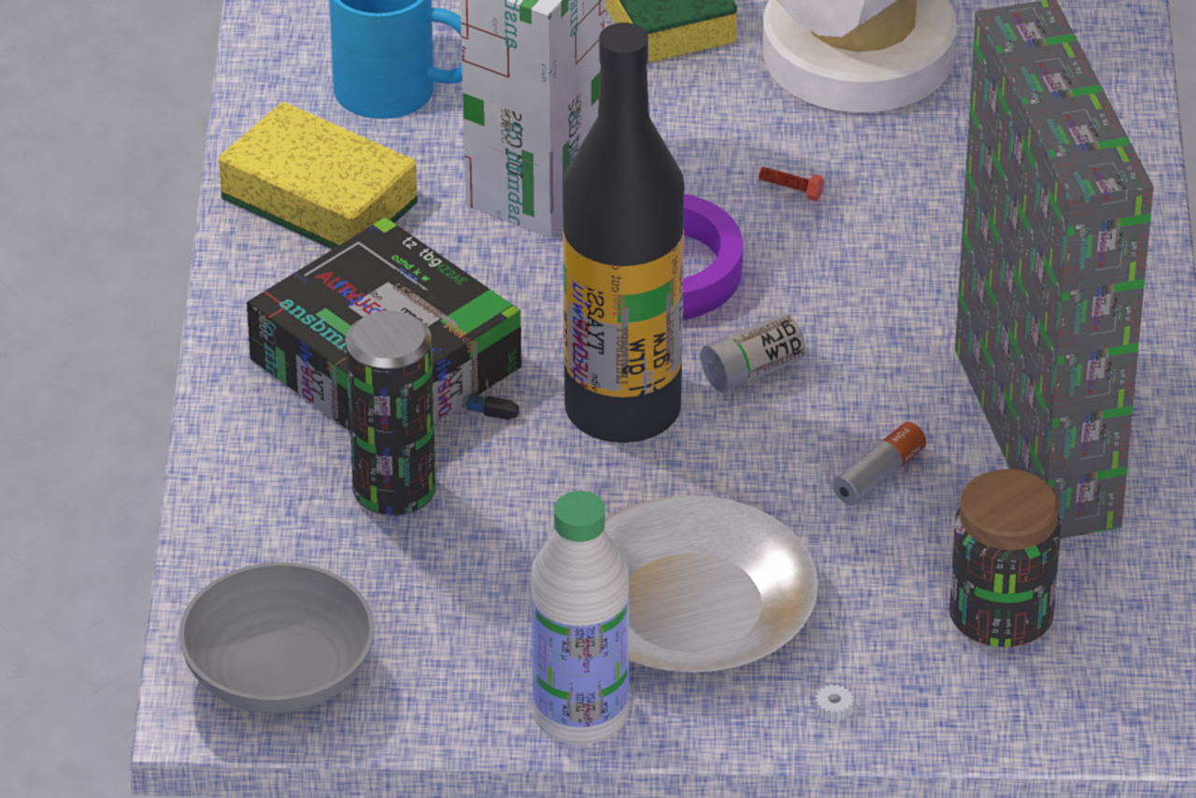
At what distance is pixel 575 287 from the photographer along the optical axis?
10.528ft

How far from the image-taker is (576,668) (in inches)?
119.52

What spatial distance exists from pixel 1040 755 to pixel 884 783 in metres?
0.096

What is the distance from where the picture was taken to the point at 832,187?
11.375 ft

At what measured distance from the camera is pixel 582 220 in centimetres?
316.5

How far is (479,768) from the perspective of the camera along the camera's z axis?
10.060 feet

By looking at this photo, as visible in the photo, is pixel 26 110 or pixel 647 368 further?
pixel 26 110

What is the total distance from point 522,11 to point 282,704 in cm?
52.0

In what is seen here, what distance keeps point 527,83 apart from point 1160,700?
60.2 centimetres

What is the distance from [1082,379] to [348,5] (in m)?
0.673

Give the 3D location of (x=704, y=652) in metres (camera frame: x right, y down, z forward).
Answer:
(0.066, 0.156, 3.130)

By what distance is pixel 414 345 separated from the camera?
3147mm

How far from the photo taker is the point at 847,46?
3519mm

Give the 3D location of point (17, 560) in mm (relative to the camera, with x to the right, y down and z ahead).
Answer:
(-468, 130, 4110)

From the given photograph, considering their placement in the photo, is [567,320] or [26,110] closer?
[567,320]

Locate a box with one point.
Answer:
[364, 285]

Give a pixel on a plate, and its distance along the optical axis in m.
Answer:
(710, 582), 3.177 m

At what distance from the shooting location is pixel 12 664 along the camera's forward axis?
13.196 ft
